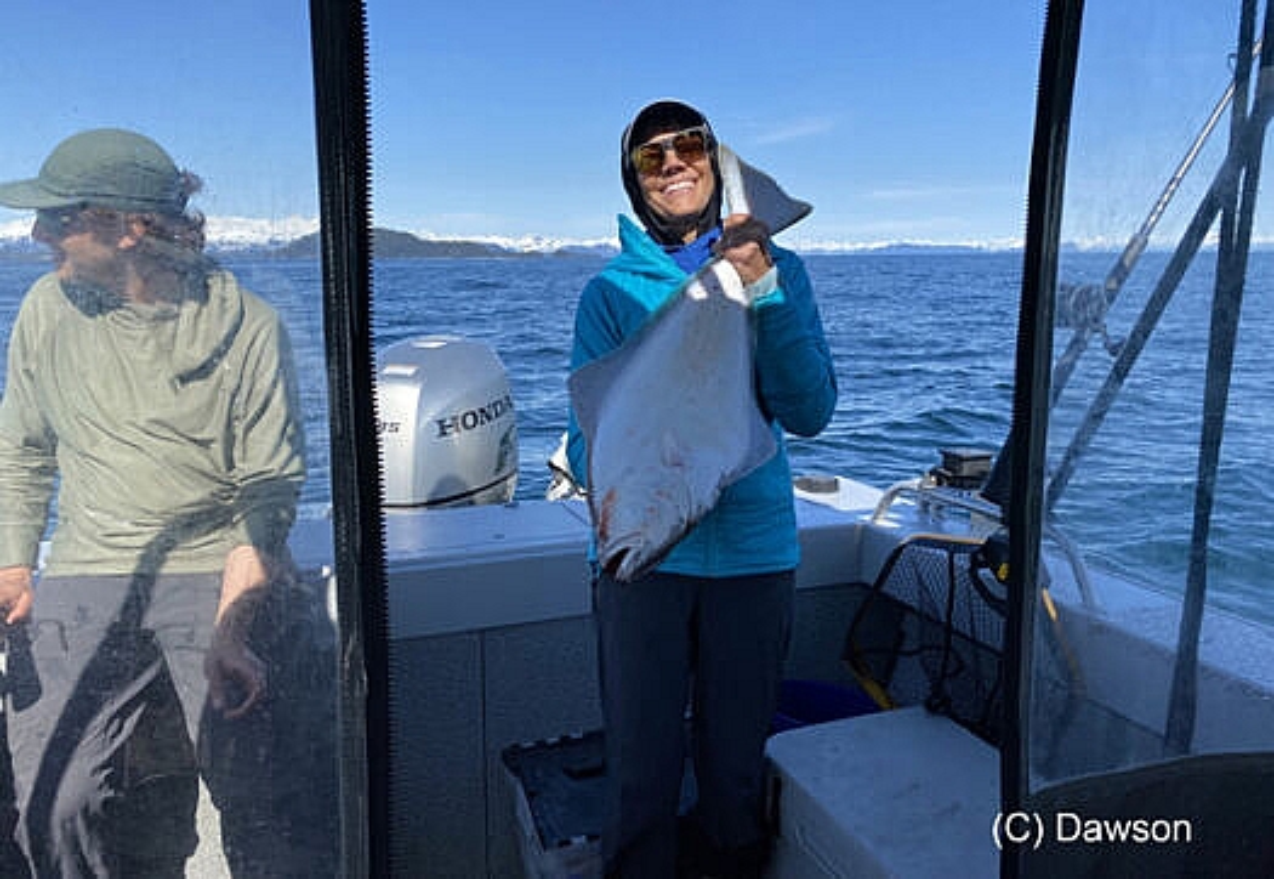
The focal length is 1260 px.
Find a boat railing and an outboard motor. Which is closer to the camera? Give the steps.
Boat railing: pixel (979, 520), depth ≈ 282.5 cm
Outboard motor: pixel (445, 423), depth ≈ 384.1 cm
Compare the depths: 282.5 < 384.1
Closer: boat railing
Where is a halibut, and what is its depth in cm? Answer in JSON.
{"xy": [670, 421], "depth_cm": 202.4}
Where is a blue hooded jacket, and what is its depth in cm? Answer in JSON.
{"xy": [780, 399], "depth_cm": 210.4}
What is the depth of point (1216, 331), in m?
1.554
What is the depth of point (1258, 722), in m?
1.602
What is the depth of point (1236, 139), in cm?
152.2
